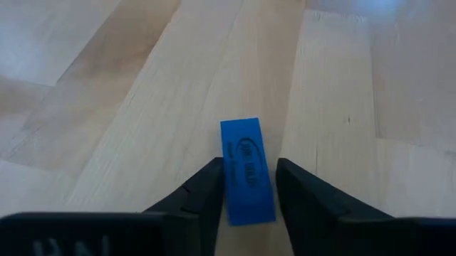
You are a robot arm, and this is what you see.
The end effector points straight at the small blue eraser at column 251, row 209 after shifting 0.1 centimetres to the left and 0.9 centimetres down.
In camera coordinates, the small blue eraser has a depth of 9.7 centimetres.
